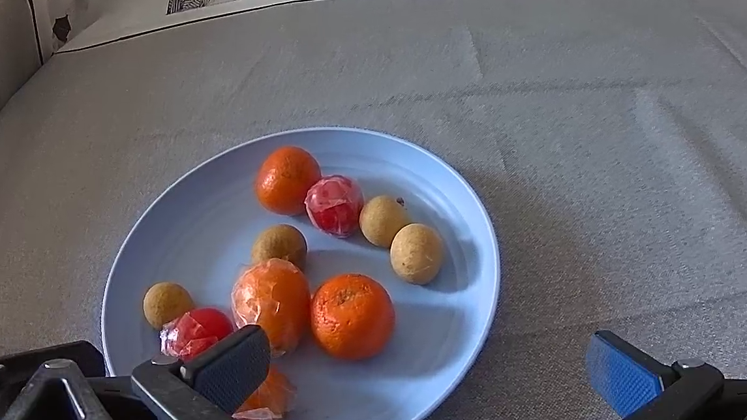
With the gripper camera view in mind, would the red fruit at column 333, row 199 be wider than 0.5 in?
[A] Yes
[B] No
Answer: A
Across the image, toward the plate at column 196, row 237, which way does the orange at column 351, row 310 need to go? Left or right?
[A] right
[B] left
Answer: B
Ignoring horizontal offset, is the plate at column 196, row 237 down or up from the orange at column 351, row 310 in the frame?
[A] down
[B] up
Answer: B
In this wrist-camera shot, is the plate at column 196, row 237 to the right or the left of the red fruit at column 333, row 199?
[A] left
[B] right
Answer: A
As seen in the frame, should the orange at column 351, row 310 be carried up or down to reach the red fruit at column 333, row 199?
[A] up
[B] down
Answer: A
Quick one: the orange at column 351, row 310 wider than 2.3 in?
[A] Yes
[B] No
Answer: B
